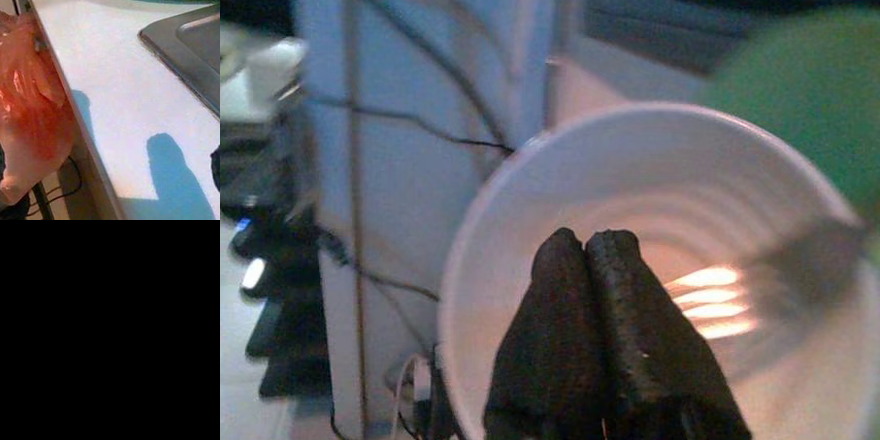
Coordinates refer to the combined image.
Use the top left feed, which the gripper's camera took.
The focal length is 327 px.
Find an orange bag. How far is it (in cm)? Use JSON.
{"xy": [25, 97], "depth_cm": 48.7}
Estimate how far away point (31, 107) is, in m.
0.491
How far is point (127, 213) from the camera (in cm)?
14.7
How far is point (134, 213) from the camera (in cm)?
14.6
